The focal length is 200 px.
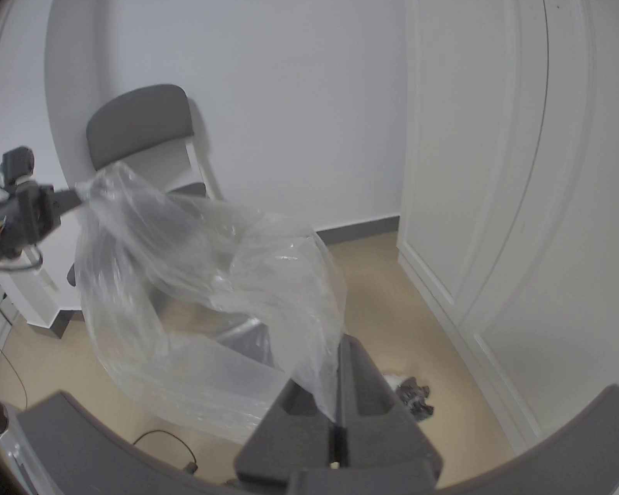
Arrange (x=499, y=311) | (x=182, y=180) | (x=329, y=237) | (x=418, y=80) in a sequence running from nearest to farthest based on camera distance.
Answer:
1. (x=499, y=311)
2. (x=418, y=80)
3. (x=182, y=180)
4. (x=329, y=237)

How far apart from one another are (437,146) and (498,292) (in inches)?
14.21

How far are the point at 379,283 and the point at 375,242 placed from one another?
0.27 m

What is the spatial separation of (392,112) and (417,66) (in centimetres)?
30.3

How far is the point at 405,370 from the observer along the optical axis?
47.2 centimetres

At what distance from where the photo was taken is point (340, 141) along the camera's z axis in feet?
2.27

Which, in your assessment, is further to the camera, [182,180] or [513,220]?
[182,180]

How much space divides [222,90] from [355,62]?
0.47 meters

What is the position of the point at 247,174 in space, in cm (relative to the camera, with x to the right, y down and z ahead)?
(-24.1, -27.5, 72.9)

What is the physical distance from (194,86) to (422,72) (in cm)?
70.4

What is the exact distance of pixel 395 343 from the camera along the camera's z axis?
0.54 m

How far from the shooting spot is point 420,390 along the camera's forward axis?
358 mm

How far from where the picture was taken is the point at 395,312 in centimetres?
62.7

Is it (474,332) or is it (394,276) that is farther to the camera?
(394,276)

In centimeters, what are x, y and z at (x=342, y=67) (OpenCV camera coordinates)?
(9.8, -62.0, 52.4)

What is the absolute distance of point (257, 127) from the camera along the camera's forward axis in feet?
2.07

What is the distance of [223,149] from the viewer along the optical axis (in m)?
0.66

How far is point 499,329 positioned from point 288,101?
880 mm

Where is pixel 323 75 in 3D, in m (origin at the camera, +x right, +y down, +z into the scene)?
(0.032, -0.585, 0.540)

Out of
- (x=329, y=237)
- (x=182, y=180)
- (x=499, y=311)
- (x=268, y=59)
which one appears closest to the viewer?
(x=499, y=311)

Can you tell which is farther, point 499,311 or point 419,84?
point 419,84

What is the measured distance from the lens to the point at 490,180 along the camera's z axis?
264mm

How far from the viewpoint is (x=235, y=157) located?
68.3 centimetres
